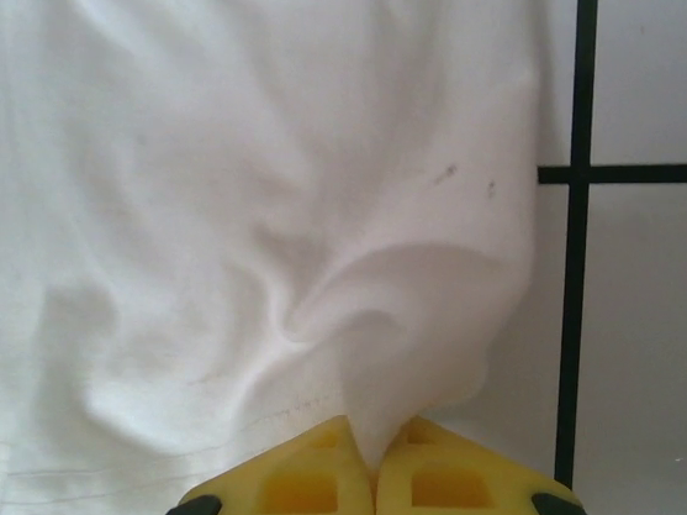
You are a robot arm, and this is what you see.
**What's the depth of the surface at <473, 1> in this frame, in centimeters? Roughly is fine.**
roughly 10 cm

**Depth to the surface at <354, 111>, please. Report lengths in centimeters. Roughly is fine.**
roughly 11 cm

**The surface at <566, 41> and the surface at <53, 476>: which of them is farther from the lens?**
the surface at <53, 476>

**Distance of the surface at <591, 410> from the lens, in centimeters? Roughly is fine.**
roughly 10 cm

